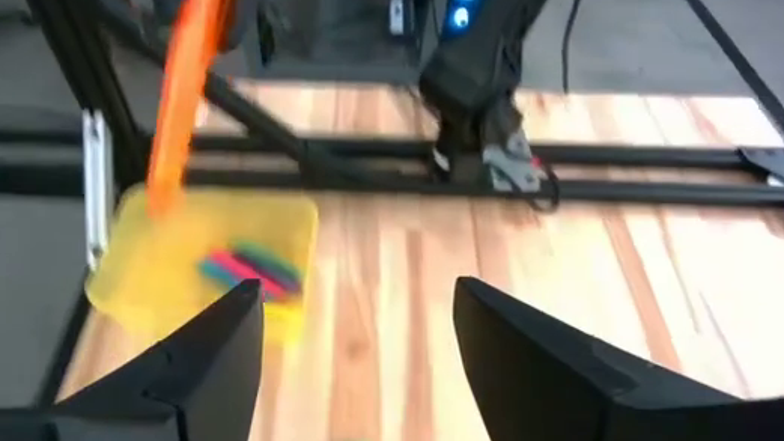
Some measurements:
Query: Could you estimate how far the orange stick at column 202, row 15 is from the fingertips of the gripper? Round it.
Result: That's about 10 cm.
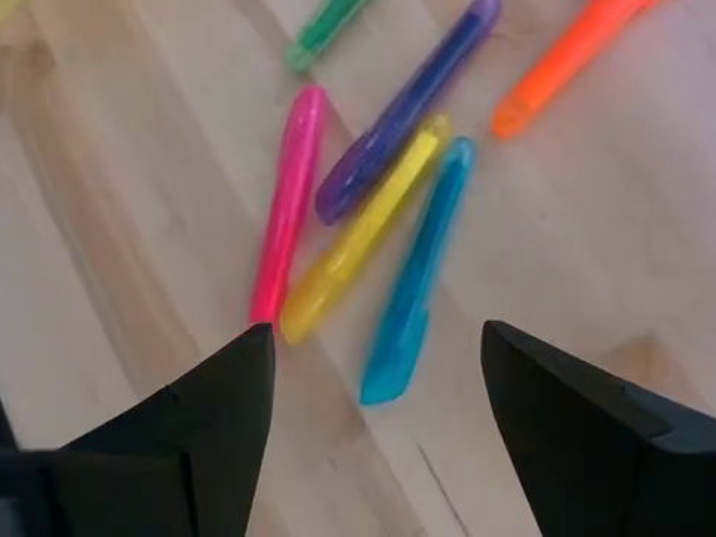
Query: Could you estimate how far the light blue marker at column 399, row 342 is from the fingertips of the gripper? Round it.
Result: That's about 4 cm.
